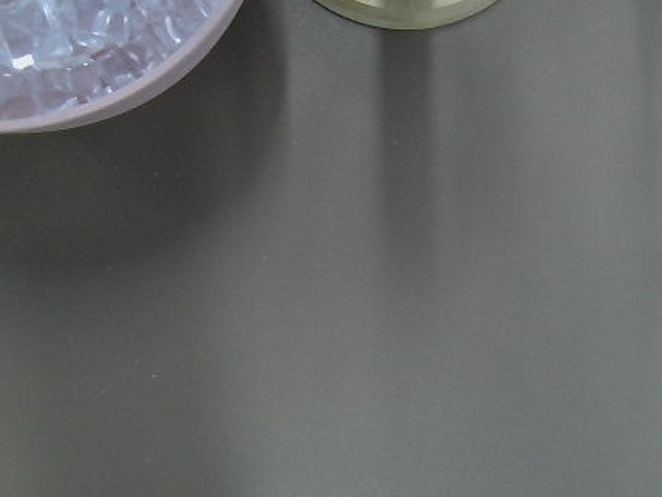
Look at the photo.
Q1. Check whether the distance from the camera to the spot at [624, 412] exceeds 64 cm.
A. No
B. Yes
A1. A. No

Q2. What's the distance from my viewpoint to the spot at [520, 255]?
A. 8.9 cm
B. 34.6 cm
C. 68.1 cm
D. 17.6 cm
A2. B. 34.6 cm

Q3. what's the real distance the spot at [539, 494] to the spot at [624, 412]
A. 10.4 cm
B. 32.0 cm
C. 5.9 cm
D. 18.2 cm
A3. C. 5.9 cm

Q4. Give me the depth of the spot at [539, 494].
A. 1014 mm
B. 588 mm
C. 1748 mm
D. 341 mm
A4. D. 341 mm

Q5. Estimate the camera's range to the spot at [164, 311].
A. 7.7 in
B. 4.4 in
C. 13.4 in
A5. C. 13.4 in

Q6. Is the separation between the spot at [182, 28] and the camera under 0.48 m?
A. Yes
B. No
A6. A. Yes

